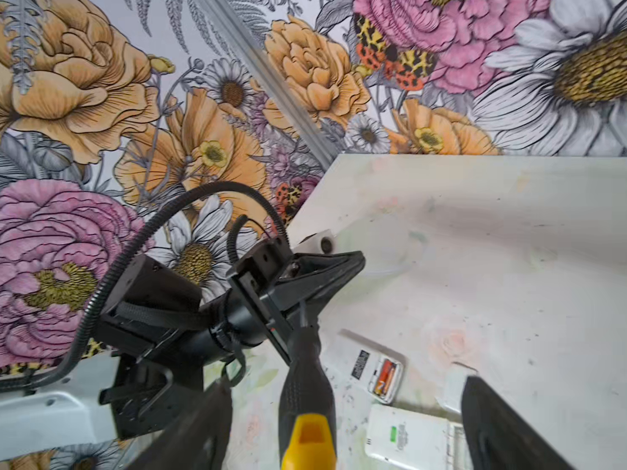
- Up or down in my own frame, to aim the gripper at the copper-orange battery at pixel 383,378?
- down
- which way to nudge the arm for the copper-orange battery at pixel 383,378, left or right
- right
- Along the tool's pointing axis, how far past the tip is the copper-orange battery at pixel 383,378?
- 8.2 in
